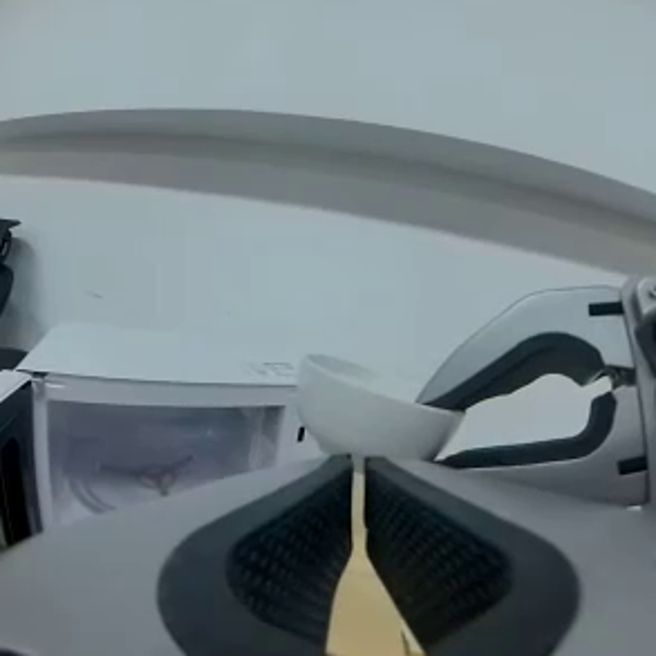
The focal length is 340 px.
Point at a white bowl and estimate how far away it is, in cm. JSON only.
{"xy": [345, 408], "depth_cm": 15.3}
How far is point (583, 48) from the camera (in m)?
0.617
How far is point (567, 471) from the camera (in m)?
0.122
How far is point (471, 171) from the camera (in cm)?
78.0
